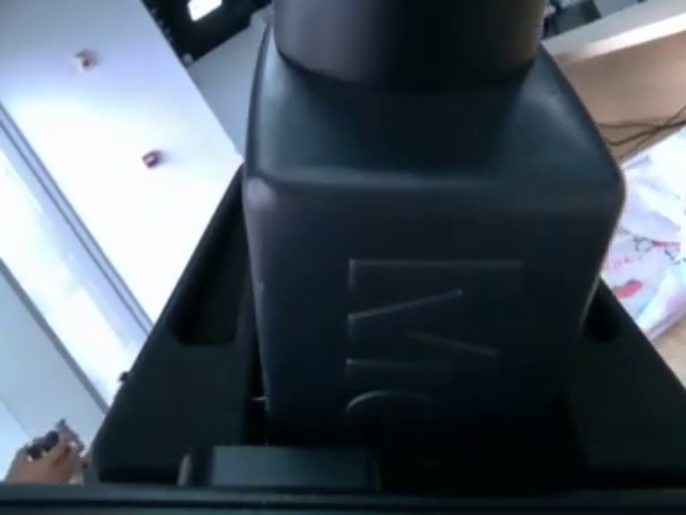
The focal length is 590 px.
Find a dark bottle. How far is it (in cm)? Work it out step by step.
Position in the image: (433, 180)
Edges: (247, 158), (611, 158)
Size in pixels = 611 - 247 = 364 px
Actual size ≈ 3.6 cm
Depth = focal length · actual size / size in pixels = 590 · 3.6 / 364 = 5.8 cm
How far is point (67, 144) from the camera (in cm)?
319.6
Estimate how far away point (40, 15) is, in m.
3.15
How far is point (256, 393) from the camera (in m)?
0.08
